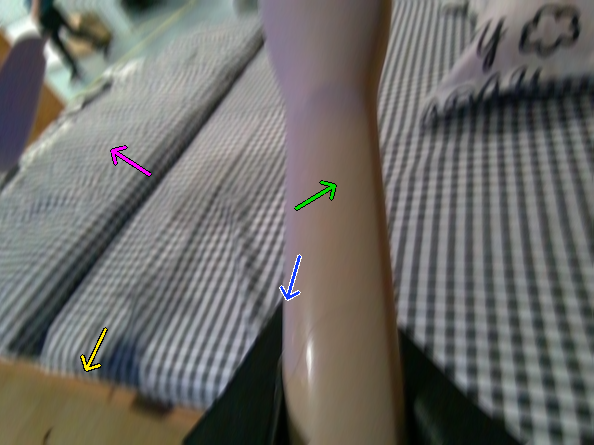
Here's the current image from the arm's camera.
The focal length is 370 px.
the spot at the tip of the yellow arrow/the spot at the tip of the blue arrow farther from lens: the spot at the tip of the yellow arrow
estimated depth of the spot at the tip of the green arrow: 8 cm
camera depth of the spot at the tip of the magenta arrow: 99 cm
